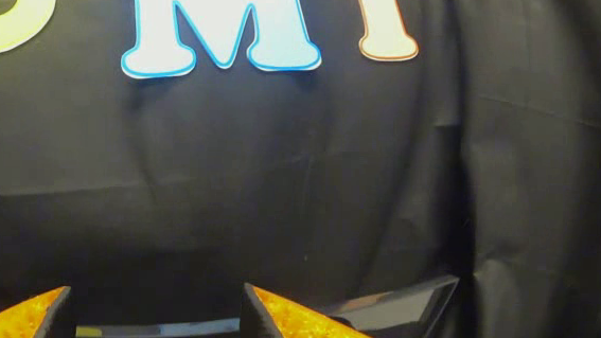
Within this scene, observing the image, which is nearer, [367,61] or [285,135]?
[285,135]

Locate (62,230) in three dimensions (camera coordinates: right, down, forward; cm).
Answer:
(-37.3, 12.4, 44.5)

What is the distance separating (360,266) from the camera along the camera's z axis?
0.837 metres

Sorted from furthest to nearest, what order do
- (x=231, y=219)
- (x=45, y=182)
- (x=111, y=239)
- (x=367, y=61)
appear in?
(x=367, y=61) → (x=231, y=219) → (x=111, y=239) → (x=45, y=182)

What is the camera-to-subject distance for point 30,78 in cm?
38.1

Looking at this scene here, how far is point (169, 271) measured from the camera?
548 millimetres

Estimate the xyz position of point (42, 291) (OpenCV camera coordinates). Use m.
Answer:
(-0.449, 0.285, 0.465)

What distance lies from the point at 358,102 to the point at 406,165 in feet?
0.795

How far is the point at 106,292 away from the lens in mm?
513

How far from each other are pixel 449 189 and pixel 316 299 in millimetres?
459

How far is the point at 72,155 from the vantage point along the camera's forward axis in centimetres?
43.0

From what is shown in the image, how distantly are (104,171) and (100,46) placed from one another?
0.229m

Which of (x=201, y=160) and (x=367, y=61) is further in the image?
(x=367, y=61)

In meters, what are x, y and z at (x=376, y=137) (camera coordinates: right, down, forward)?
(0.169, -0.073, 0.720)

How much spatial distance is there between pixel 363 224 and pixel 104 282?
56.1cm

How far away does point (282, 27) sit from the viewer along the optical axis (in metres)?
0.548

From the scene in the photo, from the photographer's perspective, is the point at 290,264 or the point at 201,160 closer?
the point at 201,160

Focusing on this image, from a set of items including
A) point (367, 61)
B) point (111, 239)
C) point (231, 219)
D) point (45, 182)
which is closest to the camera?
point (45, 182)

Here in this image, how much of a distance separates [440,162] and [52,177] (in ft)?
2.823

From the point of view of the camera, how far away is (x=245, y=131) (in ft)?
1.807

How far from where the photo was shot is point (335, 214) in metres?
0.713

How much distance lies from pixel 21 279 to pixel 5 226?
0.448 feet

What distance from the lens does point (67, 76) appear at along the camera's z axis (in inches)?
16.02
